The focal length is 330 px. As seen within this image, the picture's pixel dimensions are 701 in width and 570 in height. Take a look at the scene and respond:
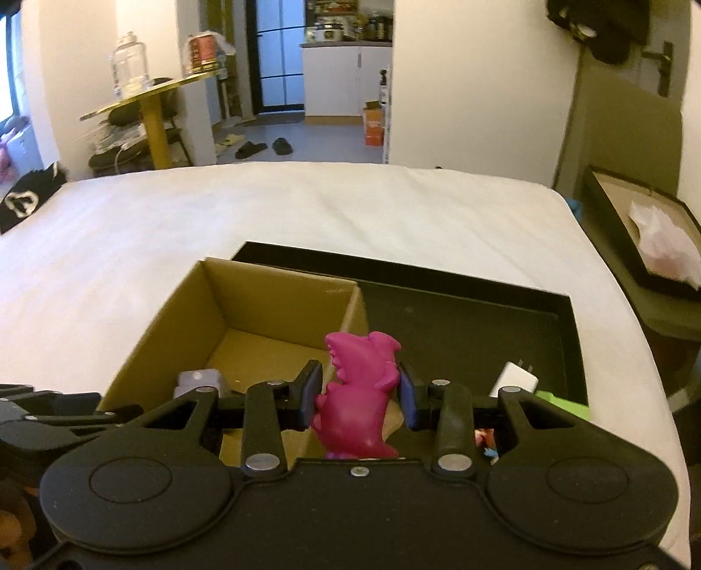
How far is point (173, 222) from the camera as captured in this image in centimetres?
52.2

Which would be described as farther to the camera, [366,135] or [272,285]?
[366,135]

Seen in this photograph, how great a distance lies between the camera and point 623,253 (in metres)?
0.463

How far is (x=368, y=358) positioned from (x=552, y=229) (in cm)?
52.3

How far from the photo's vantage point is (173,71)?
4.095 ft

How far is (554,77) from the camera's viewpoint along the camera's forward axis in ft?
3.619

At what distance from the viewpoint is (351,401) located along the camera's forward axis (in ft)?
0.369

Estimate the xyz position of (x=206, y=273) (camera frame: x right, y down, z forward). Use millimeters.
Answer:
(-142, -14, 279)

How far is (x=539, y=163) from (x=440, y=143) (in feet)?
1.784

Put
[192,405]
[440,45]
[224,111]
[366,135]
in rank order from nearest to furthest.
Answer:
[192,405] → [440,45] → [366,135] → [224,111]

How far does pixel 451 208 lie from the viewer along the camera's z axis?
0.542 m

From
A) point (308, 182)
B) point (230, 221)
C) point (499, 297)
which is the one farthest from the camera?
point (308, 182)

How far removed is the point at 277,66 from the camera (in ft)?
8.586

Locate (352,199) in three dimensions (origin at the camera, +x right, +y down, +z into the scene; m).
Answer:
(-0.014, -0.157, 0.563)

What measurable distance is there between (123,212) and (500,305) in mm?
749

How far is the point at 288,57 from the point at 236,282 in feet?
10.632

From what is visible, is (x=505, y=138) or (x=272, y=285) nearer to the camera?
(x=272, y=285)

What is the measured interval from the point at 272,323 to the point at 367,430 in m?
0.213

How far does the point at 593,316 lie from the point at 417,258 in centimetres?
25.7

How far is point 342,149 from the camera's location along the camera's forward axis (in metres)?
2.058

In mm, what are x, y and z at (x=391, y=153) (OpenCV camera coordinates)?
(159, -686, 1553)

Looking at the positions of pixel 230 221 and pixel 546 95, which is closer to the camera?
pixel 230 221

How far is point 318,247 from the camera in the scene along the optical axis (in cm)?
45.7
